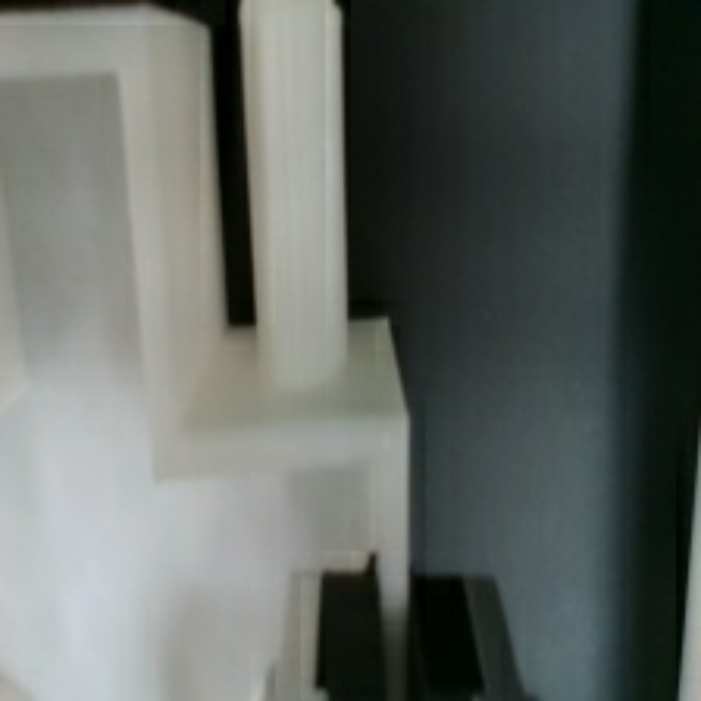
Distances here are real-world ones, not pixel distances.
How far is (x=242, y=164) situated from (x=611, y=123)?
2.88 inches

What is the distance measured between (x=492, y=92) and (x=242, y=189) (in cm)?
5.2

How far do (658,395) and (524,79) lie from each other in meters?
0.047

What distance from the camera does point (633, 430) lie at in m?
0.104

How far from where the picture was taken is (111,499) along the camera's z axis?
112 mm

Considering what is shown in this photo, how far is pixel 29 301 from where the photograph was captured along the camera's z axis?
0.105 metres

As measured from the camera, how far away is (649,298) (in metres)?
0.100

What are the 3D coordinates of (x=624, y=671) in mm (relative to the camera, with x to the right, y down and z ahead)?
(67, 46, 124)

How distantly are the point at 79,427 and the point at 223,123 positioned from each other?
0.049 m

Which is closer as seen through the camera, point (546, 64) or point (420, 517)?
point (546, 64)

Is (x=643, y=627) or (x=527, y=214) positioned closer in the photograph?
(x=527, y=214)

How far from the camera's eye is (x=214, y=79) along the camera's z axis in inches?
4.03

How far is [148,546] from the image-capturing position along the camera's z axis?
11.4cm

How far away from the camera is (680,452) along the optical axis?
10.5 centimetres

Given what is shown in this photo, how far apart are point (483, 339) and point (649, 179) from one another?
0.036m

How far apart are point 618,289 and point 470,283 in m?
0.029

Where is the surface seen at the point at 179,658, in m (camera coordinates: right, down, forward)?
(-0.042, 0.042, 0.118)

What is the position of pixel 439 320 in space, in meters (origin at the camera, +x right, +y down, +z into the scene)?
(0.018, -0.003, 0.108)

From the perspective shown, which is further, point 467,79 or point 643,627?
point 643,627

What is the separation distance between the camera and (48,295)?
10.5cm

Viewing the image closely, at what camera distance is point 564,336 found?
0.101m
